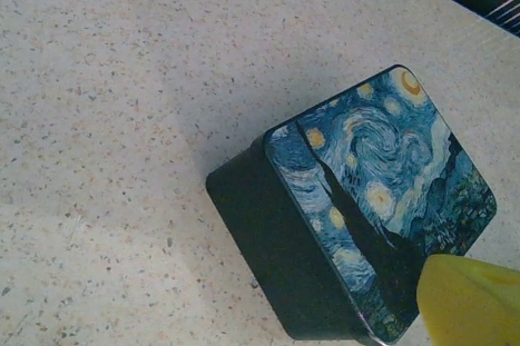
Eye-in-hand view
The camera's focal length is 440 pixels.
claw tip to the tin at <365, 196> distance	19 cm
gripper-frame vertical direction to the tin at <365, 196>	down
